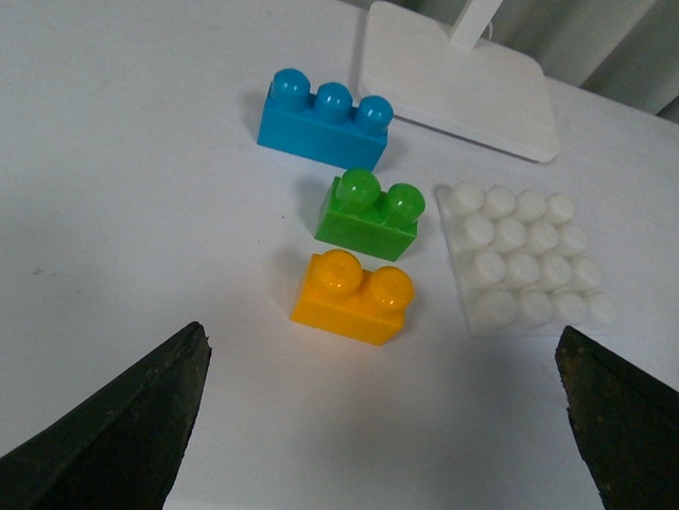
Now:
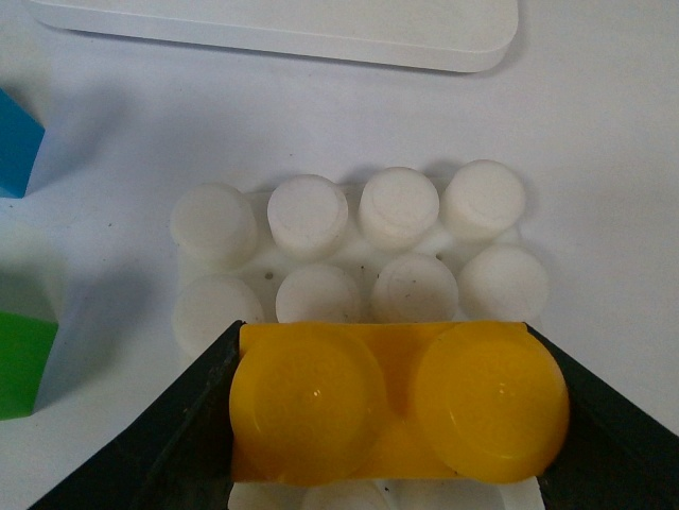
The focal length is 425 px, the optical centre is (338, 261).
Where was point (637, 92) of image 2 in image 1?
[601, 183]
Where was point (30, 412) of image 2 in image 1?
[399, 258]
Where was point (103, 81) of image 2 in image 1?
[393, 135]
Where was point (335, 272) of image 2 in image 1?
[517, 220]
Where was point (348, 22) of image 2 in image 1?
[498, 132]
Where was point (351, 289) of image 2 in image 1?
[523, 227]
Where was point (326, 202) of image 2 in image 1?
[510, 196]
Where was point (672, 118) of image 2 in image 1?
[615, 196]
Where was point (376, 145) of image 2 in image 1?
[506, 184]
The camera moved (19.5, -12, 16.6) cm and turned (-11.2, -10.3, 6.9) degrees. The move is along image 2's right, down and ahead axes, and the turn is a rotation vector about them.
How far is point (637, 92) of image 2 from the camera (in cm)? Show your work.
In image 1: (601, 183)
Lens distortion: small
With the camera's turn undone = (601, 183) rotated by (11.2, 10.3, -6.9) degrees = (727, 29)
Shift in x = 727 - 637 = 90 px
Pixels from centre = 727 - 338 = 389 px
Depth = (focal length * move right - pixels from centre * move ahead) / shift = (425 * 19.5 - 389 * 16.6) / 90 = (8287.5 - 6457.4) / 90 = 1830.1 / 90 = 20.3 cm
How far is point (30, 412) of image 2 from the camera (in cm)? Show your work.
In image 1: (399, 258)
Lens distortion: small
With the camera's turn undone = (399, 258) rotated by (11.2, 10.3, -6.9) degrees = (476, 159)
Shift in x = 476 - 30 = 446 px
Pixels from centre = 476 - 338 = 138 px
Depth = (focal length * move right - pixels from centre * move ahead) / shift = (425 * 19.5 - 138 * 16.6) / 446 = (8287.5 - 2290.8) / 446 = 5996.7 / 446 = 13.4 cm
